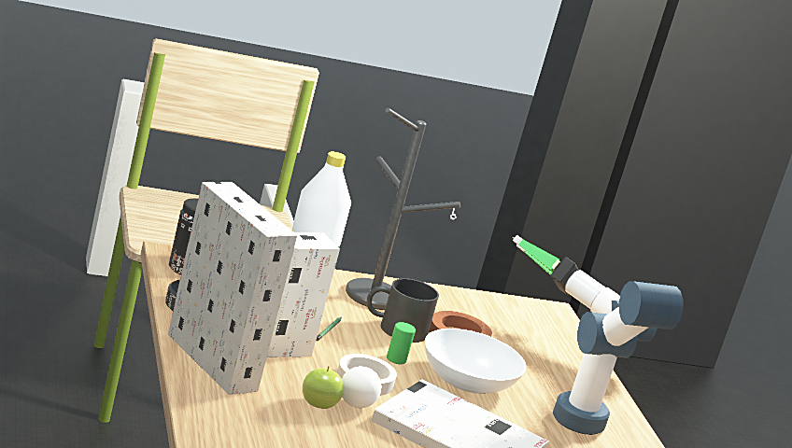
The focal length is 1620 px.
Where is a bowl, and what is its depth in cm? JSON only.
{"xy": [473, 360], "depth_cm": 285.0}
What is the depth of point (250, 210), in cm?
251.6
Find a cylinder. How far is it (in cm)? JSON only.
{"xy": [401, 343], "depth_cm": 277.3}
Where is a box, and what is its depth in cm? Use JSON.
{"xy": [231, 287], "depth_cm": 251.9}
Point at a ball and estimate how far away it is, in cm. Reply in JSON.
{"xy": [360, 387], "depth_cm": 256.7}
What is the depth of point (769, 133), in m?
4.85
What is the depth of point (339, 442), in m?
2.48
